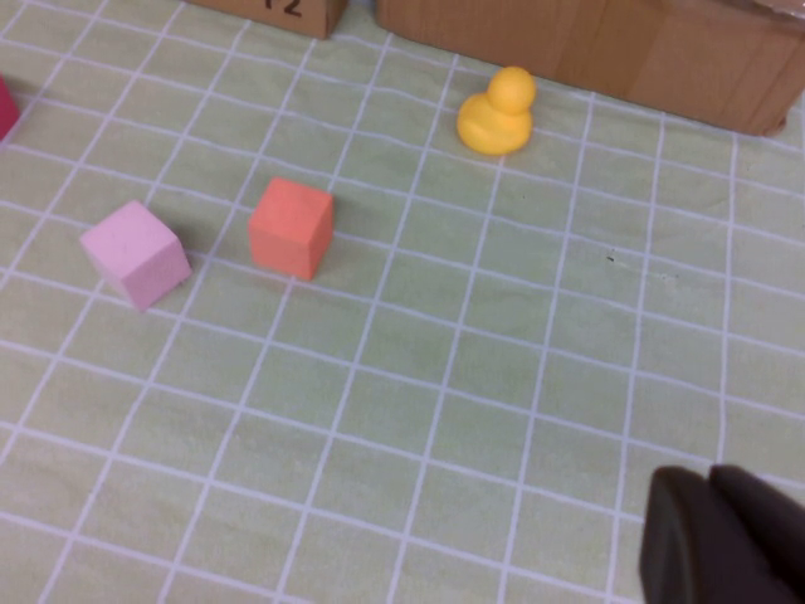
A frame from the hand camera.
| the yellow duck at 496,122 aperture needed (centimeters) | 5.3 |
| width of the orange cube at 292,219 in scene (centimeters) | 4.7 |
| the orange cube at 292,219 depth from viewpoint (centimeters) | 40.0 |
